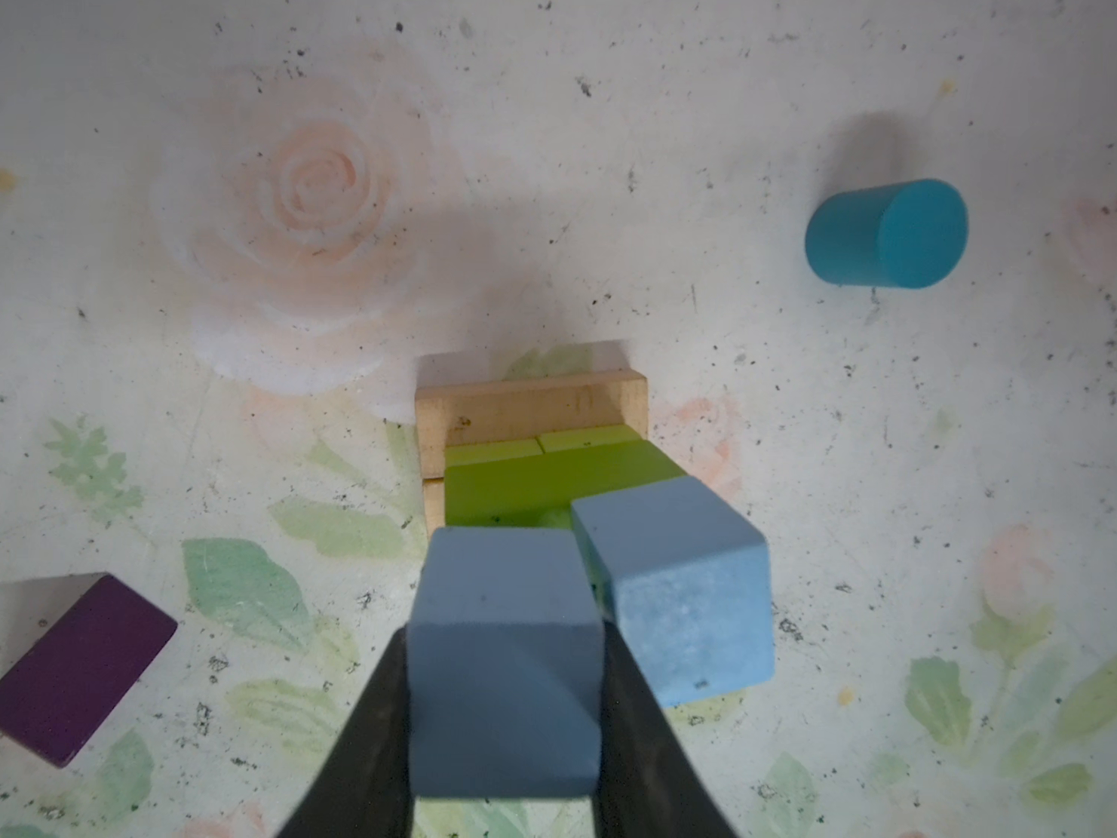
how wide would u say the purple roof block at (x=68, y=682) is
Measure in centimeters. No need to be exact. 3
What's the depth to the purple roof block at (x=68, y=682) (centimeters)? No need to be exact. 15
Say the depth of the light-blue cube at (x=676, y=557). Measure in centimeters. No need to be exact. 9
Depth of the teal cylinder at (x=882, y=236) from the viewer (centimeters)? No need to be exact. 15
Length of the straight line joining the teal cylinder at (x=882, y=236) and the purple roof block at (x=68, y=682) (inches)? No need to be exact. 11
